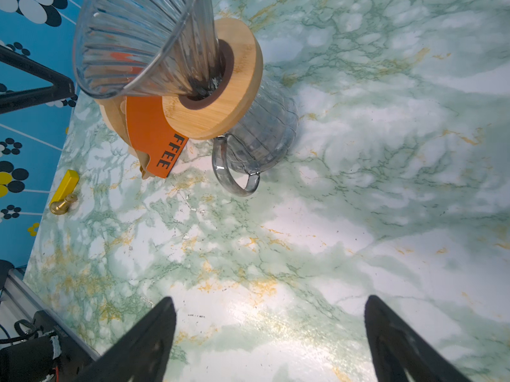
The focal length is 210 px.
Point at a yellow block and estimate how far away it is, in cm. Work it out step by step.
Position in the image: (68, 185)
Opposite edges: (59, 200), (75, 171)
Apparent span = sqrt((75 - 59)^2 + (200 - 171)^2) = 33 px
Real span: about 6.7 cm
Distance from the camera = focal length * real span / apparent span = 210 * 6.7 / 33 = 42.6 cm
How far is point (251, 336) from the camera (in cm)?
23.1
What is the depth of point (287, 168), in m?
0.249
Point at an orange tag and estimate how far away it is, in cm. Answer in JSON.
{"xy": [155, 138], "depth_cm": 28.1}
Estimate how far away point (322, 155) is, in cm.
23.3
